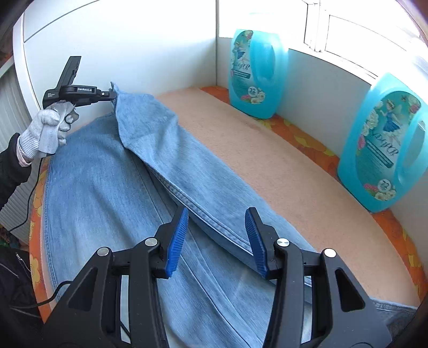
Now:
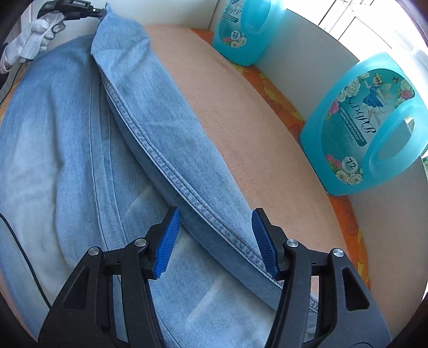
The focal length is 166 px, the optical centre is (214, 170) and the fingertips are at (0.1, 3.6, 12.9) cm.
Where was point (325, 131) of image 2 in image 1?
[358, 165]
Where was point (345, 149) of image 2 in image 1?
[378, 174]
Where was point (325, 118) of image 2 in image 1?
[356, 154]
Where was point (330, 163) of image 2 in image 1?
[368, 190]
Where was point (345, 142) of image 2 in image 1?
[376, 169]
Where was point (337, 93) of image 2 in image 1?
[361, 127]
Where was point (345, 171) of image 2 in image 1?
[381, 192]
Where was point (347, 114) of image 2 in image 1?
[373, 145]
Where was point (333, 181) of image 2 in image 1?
[374, 202]
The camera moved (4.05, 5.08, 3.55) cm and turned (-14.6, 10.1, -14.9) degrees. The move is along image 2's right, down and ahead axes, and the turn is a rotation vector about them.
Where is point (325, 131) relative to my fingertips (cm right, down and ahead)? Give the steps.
In image 1: (358, 165)
Lens distortion: too large to triangulate
Depth by eye ≈ 19.5 cm
Right of the camera ≈ 15.9 cm
Down from the camera ≈ -5.6 cm
From the fingertips = (right, down, depth) - fingertips = (15.9, -5.6, 19.5) - (0.1, 3.6, 12.9) = (15.8, -9.2, 6.6) cm
Between the fingers? no
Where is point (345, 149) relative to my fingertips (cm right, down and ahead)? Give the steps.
In image 1: (378, 174)
Lens distortion: too large to triangulate
Depth by eye ≈ 17.2 cm
Right of the camera ≈ 17.8 cm
Down from the camera ≈ -2.9 cm
From the fingertips = (right, down, depth) - fingertips = (17.8, -2.9, 17.2) - (0.1, 3.6, 12.9) = (17.7, -6.5, 4.3) cm
Between the fingers? no
